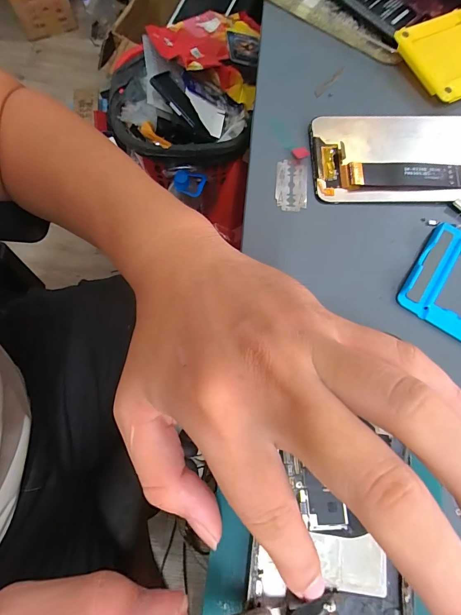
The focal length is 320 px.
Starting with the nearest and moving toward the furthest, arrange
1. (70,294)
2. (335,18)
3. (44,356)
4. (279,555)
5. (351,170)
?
(279,555), (351,170), (335,18), (44,356), (70,294)

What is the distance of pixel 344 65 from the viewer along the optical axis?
0.845 feet

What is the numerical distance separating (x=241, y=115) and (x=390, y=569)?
73.4 centimetres

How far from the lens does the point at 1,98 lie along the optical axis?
240 millimetres

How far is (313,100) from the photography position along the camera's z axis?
24.3 cm

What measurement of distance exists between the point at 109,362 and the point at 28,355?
9.3 centimetres

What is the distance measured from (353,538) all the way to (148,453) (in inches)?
3.97

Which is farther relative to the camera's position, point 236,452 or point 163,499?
point 163,499

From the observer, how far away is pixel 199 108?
67.3 centimetres

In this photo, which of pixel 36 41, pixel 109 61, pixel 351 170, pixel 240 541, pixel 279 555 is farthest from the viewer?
pixel 36 41

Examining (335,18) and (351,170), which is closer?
(351,170)

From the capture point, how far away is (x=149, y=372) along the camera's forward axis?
136 mm

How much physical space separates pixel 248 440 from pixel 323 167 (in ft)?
0.629

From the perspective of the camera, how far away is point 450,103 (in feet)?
0.788

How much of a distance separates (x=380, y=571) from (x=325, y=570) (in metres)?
0.024

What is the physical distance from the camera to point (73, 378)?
1.311 feet

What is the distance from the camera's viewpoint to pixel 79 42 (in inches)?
49.50

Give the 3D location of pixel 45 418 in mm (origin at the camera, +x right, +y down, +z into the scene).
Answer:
(-216, 130, 372)

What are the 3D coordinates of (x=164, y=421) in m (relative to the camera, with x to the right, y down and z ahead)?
(-0.030, 0.053, 0.146)

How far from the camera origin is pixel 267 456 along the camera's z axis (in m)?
0.113

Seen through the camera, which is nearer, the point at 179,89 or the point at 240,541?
the point at 240,541

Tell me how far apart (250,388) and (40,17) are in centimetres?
175.5

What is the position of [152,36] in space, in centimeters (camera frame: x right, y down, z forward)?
(-18.1, -62.7, 73.7)
